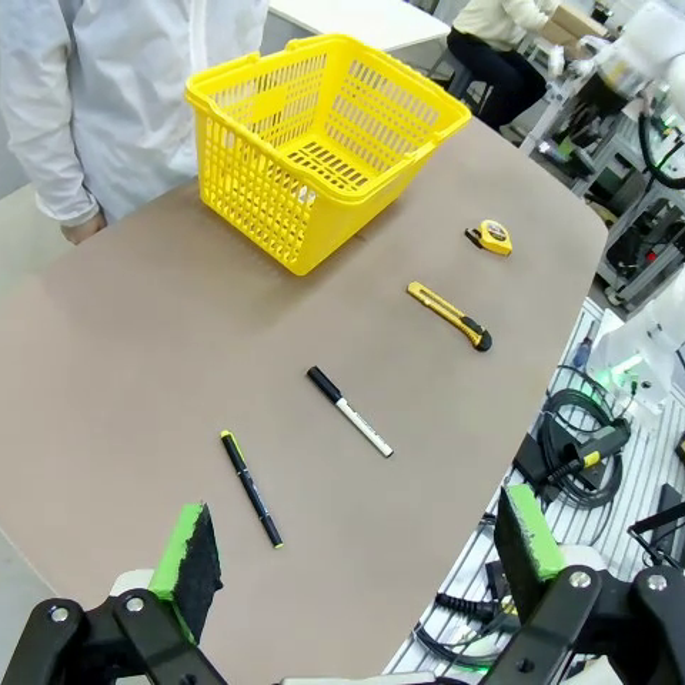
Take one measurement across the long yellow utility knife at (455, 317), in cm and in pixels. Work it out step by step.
Real size ≈ 14.4 cm
Edge pixels: (413, 282), (490, 347)
Apparent size = √((490 − 413)² + (347 − 282)²) = 101 px
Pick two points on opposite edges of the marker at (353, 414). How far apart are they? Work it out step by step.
Real size ≈ 13.7 cm
Edge pixels: (309, 369), (391, 453)
Apparent size = √((391 − 309)² + (453 − 369)²) = 117 px
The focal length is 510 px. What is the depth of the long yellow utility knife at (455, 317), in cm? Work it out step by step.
Depth = focal length × real size ÷ apparent size = 510 × 14.4 ÷ 101 = 72.7 cm
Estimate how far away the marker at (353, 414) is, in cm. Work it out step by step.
Depth = focal length × real size ÷ apparent size = 510 × 13.7 ÷ 117 = 59.7 cm
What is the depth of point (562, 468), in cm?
81.1
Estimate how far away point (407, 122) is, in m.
0.739
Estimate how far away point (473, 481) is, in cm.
61.1
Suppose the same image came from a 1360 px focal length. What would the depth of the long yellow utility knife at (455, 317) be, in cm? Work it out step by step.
Depth = focal length × real size ÷ apparent size = 1360 × 14.4 ÷ 101 = 193.9 cm
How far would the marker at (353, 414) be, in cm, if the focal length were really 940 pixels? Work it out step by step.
Depth = focal length × real size ÷ apparent size = 940 × 13.7 ÷ 117 = 110.1 cm
